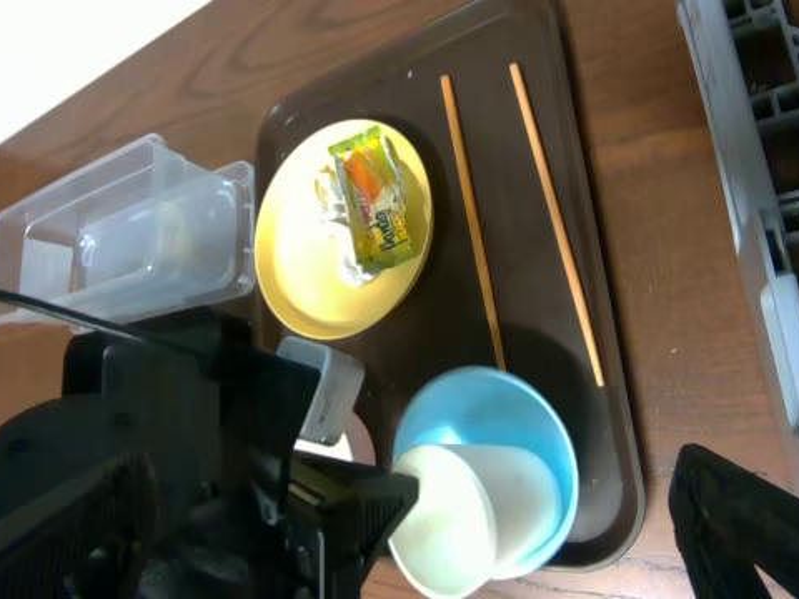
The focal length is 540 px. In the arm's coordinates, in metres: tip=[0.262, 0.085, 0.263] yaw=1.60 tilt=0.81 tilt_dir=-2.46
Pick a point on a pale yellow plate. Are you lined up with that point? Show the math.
Pale yellow plate: pixel (328, 308)
Where the gripper would land if lowered straight down: (652, 429)
Gap right in the image ≈ -0.245 m
Gap up in the image ≈ 0.092 m
Image right, in the arm's axes = (cos(yaw), sin(yaw)) = (cos(1.60), sin(1.60)) = (-0.029, 1.000)
Image up, in the arm's axes = (-sin(yaw), cos(yaw)) = (-1.000, -0.029)
Move = gap right × image right + gap up × image up = -0.245 × (-0.029, 1.000) + 0.092 × (-1.000, -0.029) = (-0.085, -0.248) m
New position = tip + move = (0.262, 0.085) + (-0.085, -0.248) = (0.177, -0.163) m
Distance to move = √((-0.085)² + (-0.248)²) = 0.262 m
Lined up (within 0.02 m)? 0.262 ≥ 0.02, so no
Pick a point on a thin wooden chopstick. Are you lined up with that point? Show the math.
Thin wooden chopstick: pixel (516, 72)
Where the gripper would land if lowered straight down: (652, 429)
Gap right in the image ≈ -0.071 m
Gap up in the image ≈ 0.252 m
Image right, in the arm's axes = (cos(yaw), sin(yaw)) = (cos(1.60), sin(1.60)) = (-0.029, 1.000)
Image up, in the arm's axes = (-sin(yaw), cos(yaw)) = (-1.000, -0.029)
Move = gap right × image right + gap up × image up = -0.071 × (-0.029, 1.000) + 0.252 × (-1.000, -0.029) = (-0.250, -0.078) m
New position = tip + move = (0.262, 0.085) + (-0.250, -0.078) = (0.012, 0.007) m
Distance to move = √((-0.250)² + (-0.078)²) = 0.262 m
Lined up (within 0.02 m)? 0.262 ≥ 0.02, so no
